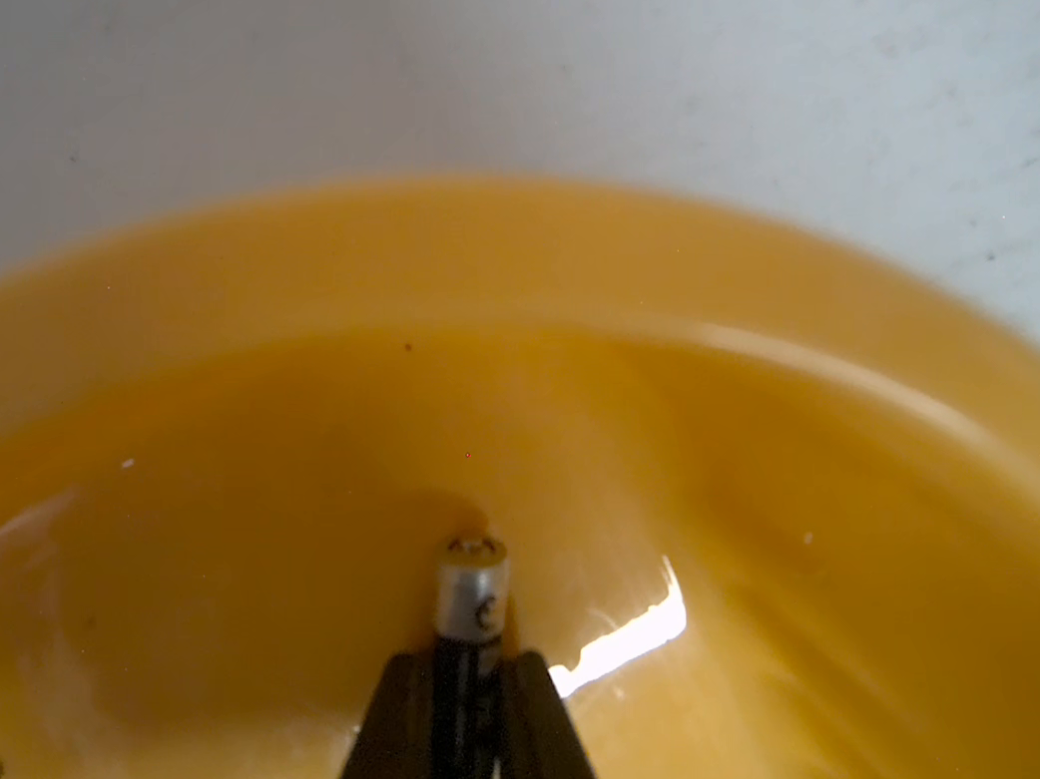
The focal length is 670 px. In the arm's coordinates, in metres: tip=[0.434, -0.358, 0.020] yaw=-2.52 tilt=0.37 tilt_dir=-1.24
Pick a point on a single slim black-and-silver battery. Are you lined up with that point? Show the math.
Single slim black-and-silver battery: pixel (466, 707)
Where the gripper would land: (471, 679)
Error right in the image ≈ -0.002 m
Error up in the image ≈ 0.001 m
Image right, in the arm's axes = (cos(yaw), sin(yaw)) = (cos(-2.52), sin(-2.52)) = (-0.813, -0.582)
Image up, in the arm's axes = (-sin(yaw), cos(yaw)) = (0.582, -0.813)
Move = error right · image right + error up · image up = -0.002 · (-0.813, -0.582) + 0.001 · (0.582, -0.813) = (0.002, 0.000) m
Goal = tip + move = (0.434, -0.358) + (0.002, 0.000) = (0.436, -0.358) m
Length of the move = √(0.002² + 0.000²) = 0.002 m
Lined up (within 0.02 m)? 0.002 < 0.02, so yes
